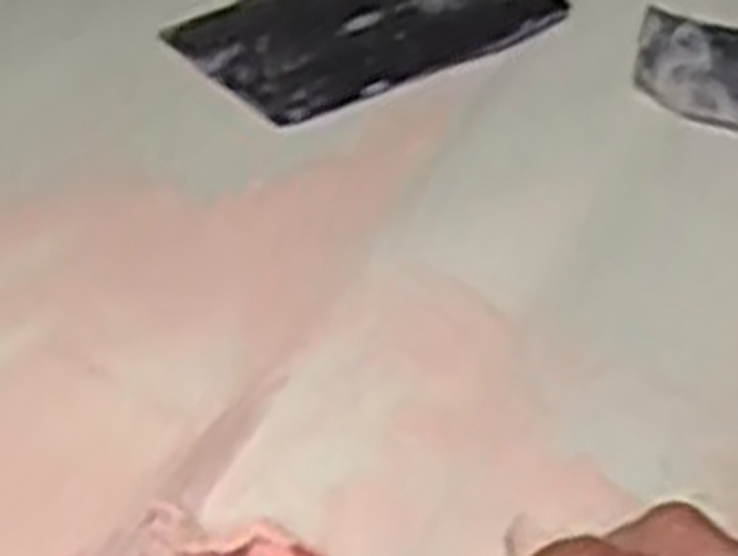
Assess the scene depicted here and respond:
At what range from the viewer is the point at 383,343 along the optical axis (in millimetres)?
477

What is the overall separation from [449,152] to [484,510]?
0.18 meters

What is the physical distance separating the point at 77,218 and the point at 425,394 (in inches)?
6.81

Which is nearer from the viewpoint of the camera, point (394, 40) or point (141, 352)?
point (141, 352)

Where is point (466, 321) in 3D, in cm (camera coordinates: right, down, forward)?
(3.0, 1.4, 48.2)

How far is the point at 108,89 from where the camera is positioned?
64.8 centimetres

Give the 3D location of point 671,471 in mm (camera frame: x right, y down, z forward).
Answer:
(86, 55, 448)

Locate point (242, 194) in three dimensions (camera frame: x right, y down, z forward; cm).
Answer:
(-4.6, -3.1, 56.9)

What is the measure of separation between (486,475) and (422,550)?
37mm

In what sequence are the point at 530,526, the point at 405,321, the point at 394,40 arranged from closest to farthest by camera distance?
the point at 530,526 < the point at 405,321 < the point at 394,40

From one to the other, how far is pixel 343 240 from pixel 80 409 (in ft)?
0.37

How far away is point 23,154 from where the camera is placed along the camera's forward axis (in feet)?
2.00

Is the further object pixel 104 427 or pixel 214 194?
pixel 214 194

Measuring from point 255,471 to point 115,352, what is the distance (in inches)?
3.34

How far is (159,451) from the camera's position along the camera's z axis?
446 millimetres

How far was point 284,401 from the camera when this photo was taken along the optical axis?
0.45 metres

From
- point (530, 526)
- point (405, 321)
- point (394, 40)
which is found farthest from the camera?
point (394, 40)

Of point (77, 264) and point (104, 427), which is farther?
point (77, 264)

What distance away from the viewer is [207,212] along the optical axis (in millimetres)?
564

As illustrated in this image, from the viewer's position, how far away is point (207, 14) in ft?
2.28

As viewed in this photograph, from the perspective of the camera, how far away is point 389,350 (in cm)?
47.5

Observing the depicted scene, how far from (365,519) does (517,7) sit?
0.30 metres

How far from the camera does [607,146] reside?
57.7cm
